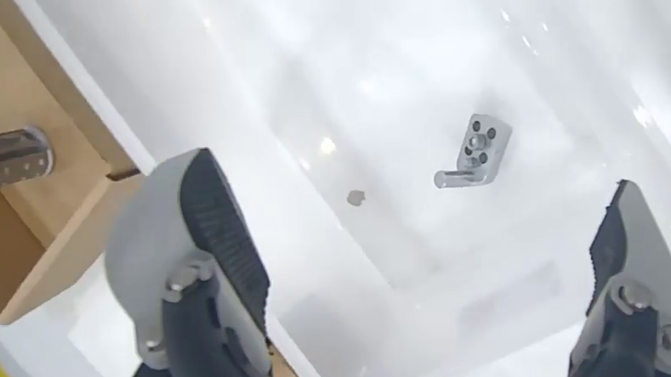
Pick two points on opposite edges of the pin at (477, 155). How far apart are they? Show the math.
Actual size ~ 4.6 cm
Opposite edges: (457, 188), (500, 119)
Apparent size = sqrt((500 - 457)**2 + (188 - 119)**2) = 81 px
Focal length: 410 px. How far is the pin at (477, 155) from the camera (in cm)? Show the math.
Distance from the camera = focal length * actual size / apparent size = 410 * 4.6 / 81 = 23.3 cm
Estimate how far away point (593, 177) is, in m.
0.235
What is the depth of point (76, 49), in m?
0.221
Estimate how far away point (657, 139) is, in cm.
22.3
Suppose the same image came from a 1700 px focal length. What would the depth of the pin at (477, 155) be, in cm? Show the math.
Distance from the camera = focal length * actual size / apparent size = 1700 * 4.6 / 81 = 96.5 cm
